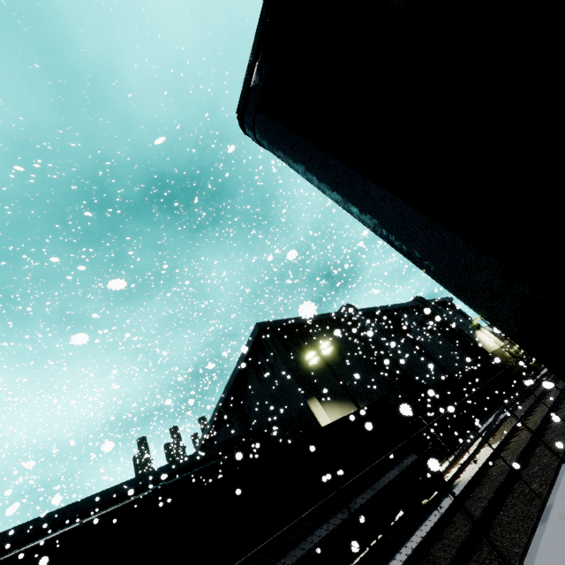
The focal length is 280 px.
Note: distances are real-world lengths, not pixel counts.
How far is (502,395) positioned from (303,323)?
1042 inches

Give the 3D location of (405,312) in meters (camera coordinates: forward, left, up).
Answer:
(41.03, -17.89, -4.30)

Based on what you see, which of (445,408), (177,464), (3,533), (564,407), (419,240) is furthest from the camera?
(445,408)

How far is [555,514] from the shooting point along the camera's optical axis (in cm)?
504

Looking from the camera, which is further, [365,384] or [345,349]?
[345,349]

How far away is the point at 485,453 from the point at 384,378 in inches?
554

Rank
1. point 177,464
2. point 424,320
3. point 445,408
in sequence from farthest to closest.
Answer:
point 424,320 → point 445,408 → point 177,464

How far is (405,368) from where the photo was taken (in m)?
27.2

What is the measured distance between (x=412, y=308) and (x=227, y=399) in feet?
96.4

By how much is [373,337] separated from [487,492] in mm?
22187

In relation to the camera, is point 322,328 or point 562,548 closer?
point 562,548

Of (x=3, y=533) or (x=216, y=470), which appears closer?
(x=3, y=533)

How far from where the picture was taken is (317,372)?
80.7 ft

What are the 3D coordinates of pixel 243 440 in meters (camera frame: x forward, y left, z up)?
(26.53, 3.69, -14.88)

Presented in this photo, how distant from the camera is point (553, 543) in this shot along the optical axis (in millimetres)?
4434

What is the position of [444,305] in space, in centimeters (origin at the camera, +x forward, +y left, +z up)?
(4888, -2803, -405)

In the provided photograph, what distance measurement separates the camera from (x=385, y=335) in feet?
112

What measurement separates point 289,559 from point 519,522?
550 cm

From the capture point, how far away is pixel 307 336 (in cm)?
2781

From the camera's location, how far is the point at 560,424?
29.9 ft

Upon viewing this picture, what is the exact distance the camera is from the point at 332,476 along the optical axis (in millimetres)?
9758

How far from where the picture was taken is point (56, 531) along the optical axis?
59.6 feet

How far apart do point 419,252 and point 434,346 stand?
135 feet
